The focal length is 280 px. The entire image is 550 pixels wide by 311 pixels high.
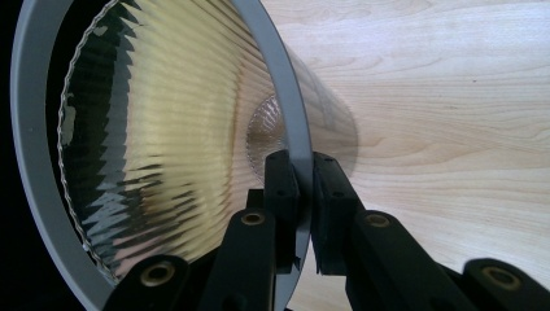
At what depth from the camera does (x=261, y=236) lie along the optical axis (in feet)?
0.214

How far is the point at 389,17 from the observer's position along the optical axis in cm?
34.1

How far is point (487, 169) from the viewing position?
30.5 cm

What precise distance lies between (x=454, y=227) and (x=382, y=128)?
140mm

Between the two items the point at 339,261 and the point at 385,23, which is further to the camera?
the point at 385,23

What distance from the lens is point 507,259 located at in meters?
0.301

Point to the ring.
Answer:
(26, 130)

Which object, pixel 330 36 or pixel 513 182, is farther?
pixel 330 36

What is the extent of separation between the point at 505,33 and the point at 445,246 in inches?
9.50

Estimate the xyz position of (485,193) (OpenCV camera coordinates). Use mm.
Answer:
(232, 42, 307)

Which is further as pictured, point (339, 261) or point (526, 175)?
point (526, 175)

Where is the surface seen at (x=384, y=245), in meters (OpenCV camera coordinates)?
(0.024, 0.020, 0.062)

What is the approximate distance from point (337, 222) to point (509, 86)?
1.081 feet

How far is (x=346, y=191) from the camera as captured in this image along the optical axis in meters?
0.078

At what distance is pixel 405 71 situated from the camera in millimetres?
336

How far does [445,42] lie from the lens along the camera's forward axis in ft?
1.040

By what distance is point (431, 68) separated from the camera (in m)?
0.324

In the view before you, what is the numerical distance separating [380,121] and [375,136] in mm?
20
